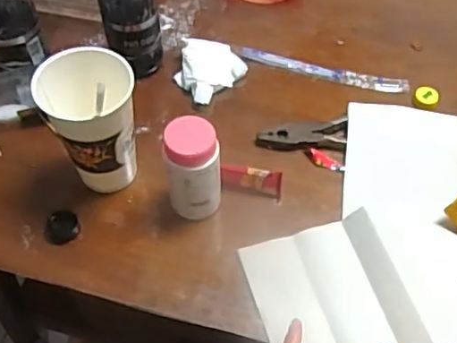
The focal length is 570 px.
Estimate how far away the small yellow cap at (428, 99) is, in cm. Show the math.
Opposite edges: (412, 97), (440, 97)
True size: about 3.4 cm
Size in the image = 440 - 412 = 28 px
Distance from the camera = focal length * true size / size in the image = 570 * 3.4 / 28 = 69.2 cm
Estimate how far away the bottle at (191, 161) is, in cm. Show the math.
Opposite edges: (189, 114), (193, 220)
True size: about 10.3 cm
Size in the image = sqrt((193 - 189)^2 + (220 - 114)^2) = 106 px
Distance from the camera = focal length * true size / size in the image = 570 * 10.3 / 106 = 55.4 cm
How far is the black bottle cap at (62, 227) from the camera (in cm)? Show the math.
Opposite edges: (44, 229), (80, 229)
True size: about 3.6 cm
Size in the image = 80 - 44 = 36 px
Distance from the camera = focal length * true size / size in the image = 570 * 3.6 / 36 = 57.0 cm
